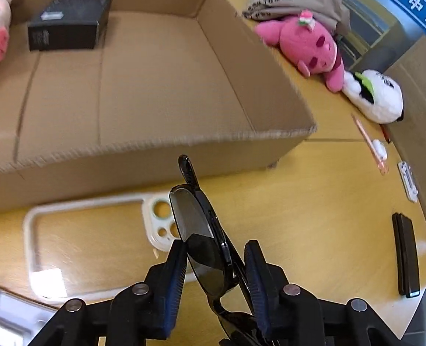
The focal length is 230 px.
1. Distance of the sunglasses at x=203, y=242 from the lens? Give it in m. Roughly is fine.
Approx. 0.10 m.
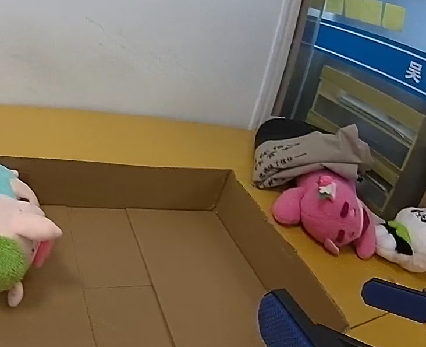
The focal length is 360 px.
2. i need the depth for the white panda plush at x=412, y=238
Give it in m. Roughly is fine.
Approx. 0.68 m.
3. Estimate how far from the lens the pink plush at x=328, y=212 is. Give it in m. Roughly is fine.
Approx. 0.65 m.
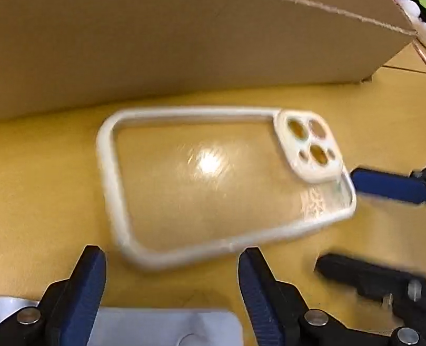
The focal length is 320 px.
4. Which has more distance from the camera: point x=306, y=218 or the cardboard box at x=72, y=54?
Point x=306, y=218.
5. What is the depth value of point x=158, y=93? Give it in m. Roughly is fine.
Approx. 0.17 m.
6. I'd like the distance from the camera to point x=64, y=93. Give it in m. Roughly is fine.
Approx. 0.13 m.
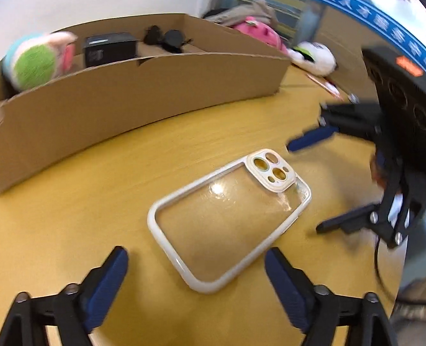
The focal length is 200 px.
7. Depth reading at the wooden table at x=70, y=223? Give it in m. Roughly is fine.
Approx. 0.12 m.
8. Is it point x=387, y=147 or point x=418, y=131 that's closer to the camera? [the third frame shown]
Point x=387, y=147.
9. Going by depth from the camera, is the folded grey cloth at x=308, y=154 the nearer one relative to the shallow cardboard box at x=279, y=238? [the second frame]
No.
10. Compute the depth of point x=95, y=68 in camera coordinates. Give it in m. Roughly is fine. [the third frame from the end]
Approx. 0.92 m.
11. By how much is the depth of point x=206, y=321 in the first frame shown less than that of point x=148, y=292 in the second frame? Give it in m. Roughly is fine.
0.27 m.
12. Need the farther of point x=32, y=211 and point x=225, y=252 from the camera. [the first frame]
Point x=32, y=211.
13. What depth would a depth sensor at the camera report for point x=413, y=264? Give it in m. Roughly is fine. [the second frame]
Approx. 0.68 m.
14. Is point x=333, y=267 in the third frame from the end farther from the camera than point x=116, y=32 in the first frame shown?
Yes.
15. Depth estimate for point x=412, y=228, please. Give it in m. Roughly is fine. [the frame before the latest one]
Approx. 0.23 m.
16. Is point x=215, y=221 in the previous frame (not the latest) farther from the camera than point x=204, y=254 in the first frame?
Yes.
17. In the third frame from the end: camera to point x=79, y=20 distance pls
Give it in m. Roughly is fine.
Approx. 0.84 m.
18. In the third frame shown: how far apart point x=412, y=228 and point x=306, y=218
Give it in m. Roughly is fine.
Approx. 0.13 m.
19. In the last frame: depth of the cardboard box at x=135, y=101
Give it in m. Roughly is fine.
Approx. 0.17 m.
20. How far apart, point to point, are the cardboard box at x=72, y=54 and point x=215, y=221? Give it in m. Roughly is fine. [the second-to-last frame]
Approx. 0.10 m.
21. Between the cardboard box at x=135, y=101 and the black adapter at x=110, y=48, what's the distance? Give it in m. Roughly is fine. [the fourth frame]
Approx. 0.22 m.
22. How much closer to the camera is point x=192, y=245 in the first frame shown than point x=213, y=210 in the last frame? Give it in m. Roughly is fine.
0.05 m.
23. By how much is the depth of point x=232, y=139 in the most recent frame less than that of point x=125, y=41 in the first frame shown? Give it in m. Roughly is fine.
0.05 m.
